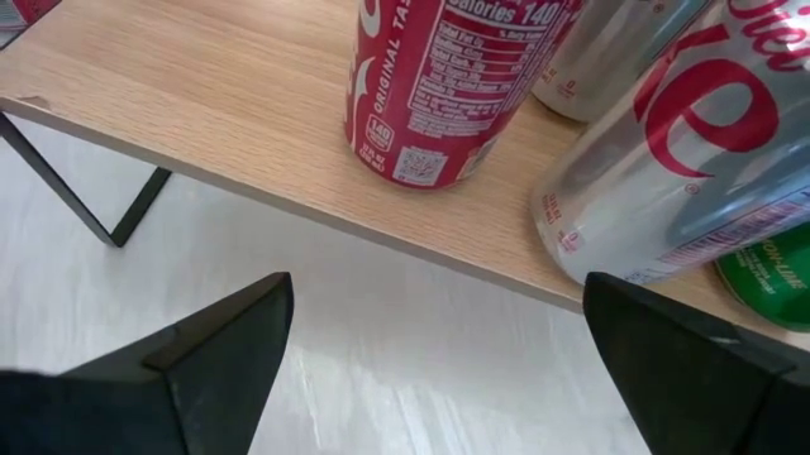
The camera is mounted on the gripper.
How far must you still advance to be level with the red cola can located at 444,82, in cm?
around 3.6 centimeters

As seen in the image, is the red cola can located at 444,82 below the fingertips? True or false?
false

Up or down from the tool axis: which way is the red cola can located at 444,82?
up

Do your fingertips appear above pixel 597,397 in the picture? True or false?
true

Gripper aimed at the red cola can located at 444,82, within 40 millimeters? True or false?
false

